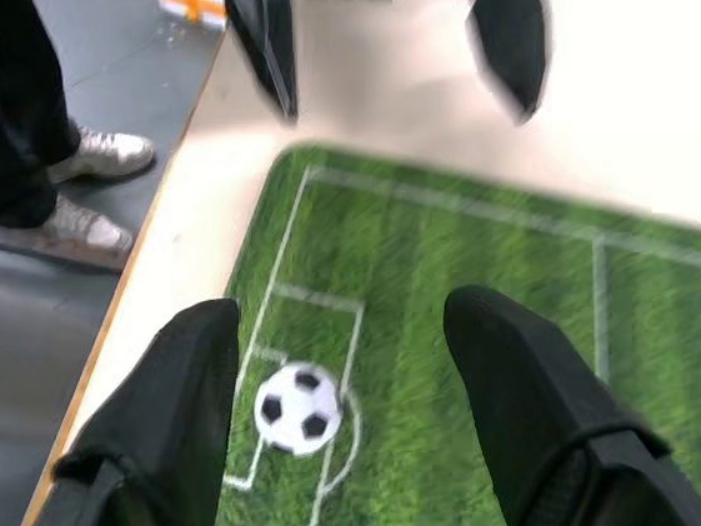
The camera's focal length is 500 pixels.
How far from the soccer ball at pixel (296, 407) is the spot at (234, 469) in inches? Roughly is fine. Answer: 1in
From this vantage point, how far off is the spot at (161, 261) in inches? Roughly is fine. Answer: 6in
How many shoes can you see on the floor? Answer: Two shoes
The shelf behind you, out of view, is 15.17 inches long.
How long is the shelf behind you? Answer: The shelf behind you is 15.17 inches long.
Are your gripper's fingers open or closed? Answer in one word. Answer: Open
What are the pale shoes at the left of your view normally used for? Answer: Wearing on the feet
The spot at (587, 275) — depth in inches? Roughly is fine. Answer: 6in
